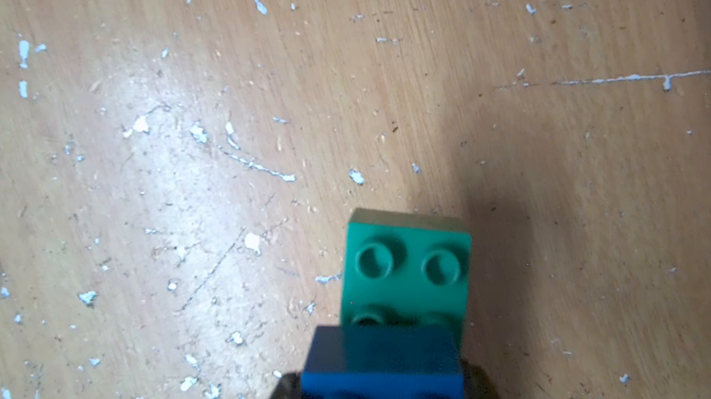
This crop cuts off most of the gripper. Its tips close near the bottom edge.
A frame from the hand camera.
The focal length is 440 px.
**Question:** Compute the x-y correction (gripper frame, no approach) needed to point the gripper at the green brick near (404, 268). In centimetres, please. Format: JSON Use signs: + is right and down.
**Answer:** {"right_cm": 0.9, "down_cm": -1.5}

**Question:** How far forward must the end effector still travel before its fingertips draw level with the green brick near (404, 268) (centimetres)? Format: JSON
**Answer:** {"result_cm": 2.1}

